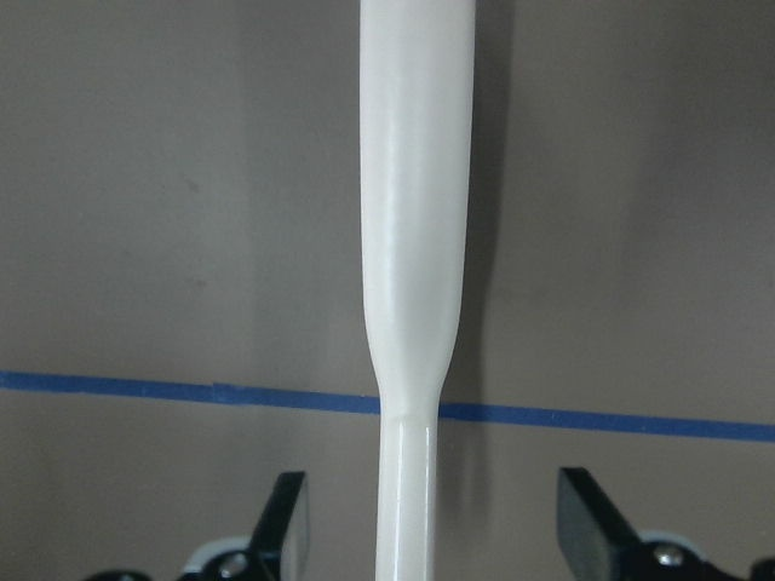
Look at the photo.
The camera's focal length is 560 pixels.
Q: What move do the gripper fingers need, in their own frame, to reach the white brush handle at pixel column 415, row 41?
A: Left: 0.4 centimetres, up: 13.7 centimetres and forward: 3.3 centimetres.
